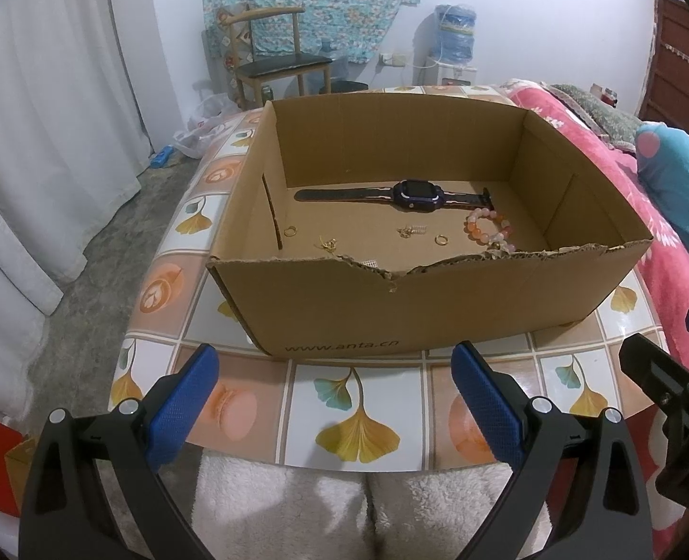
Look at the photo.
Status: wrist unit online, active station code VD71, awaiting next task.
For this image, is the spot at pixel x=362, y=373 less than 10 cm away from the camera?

No.

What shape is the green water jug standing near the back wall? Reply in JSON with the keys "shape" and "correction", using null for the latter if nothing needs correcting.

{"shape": "roughly cylindrical", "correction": "The water jug is blue, not green."}

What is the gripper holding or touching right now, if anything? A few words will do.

Nothing; the jaws are empty.

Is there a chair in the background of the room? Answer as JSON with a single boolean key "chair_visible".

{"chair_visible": true}

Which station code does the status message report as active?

The active station code is VD71.

